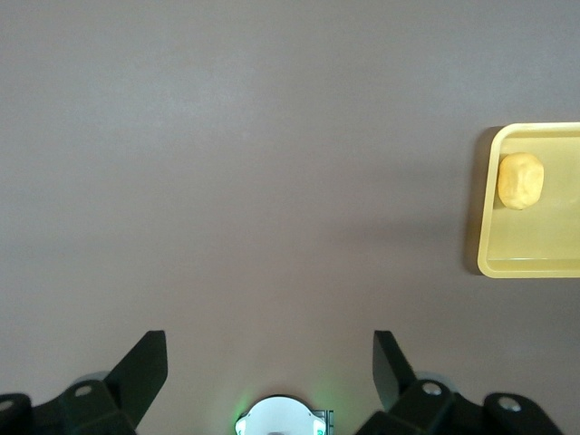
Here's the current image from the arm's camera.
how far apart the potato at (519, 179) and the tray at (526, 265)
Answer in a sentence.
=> Going straight from the potato to the tray covers 17 cm.
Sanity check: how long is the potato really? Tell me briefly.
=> The longest measurement of the potato is around 9 cm.
